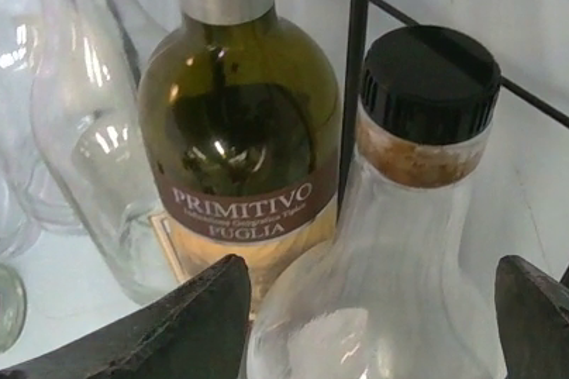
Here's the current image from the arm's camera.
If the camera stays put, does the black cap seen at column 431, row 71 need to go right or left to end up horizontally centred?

Left.

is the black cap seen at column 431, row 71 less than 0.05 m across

Yes.

